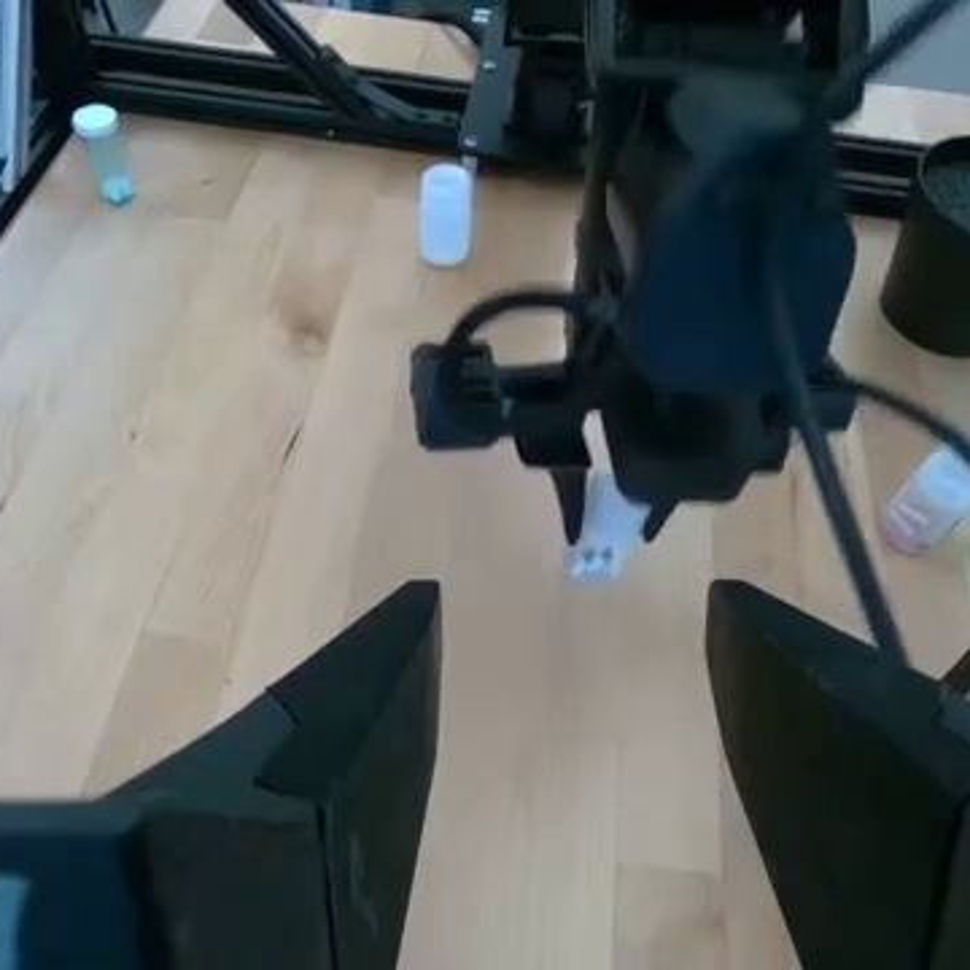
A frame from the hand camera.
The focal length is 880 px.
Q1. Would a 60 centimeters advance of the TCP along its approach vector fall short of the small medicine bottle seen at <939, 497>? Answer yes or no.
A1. No

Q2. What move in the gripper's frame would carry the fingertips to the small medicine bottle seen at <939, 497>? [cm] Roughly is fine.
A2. right by 22; down by 11; forward by 32

